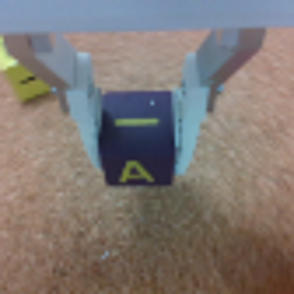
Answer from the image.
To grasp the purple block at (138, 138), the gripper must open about 3cm.
